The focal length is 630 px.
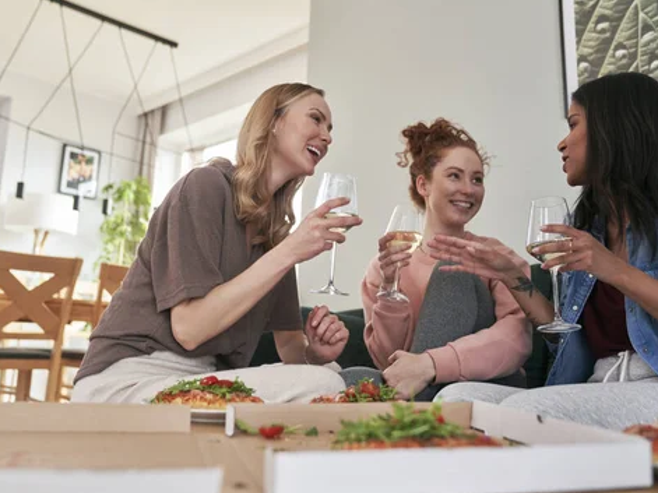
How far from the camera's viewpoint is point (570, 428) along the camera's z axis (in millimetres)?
558

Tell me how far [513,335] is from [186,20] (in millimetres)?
4163

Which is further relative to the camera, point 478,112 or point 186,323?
point 478,112

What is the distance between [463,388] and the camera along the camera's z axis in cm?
128

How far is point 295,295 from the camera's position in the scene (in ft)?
6.15

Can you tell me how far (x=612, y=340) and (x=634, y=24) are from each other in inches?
57.1

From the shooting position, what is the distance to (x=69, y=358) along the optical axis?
383 cm

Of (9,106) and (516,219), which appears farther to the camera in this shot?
(9,106)

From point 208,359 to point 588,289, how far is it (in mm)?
929

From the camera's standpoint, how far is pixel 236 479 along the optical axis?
1.60 feet

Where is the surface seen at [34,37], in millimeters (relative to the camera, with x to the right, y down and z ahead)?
(-2430, -1729, 5283)

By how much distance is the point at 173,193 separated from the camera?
1534 mm

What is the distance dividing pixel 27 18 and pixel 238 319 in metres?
4.54

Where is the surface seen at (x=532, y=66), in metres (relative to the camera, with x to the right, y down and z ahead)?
(0.86, -0.76, 2.64)

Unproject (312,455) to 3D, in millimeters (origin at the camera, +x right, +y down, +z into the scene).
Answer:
(-11, 133, 404)

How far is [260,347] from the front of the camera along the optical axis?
2.35m

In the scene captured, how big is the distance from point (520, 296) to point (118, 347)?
966 mm

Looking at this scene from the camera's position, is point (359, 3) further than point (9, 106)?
No

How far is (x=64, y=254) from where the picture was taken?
239 inches

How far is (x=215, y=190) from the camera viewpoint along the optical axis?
1.56m

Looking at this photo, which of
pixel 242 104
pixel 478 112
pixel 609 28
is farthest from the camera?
pixel 242 104

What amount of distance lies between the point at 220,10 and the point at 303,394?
161 inches

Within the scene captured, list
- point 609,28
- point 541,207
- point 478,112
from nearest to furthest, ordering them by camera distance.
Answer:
point 541,207 < point 609,28 < point 478,112
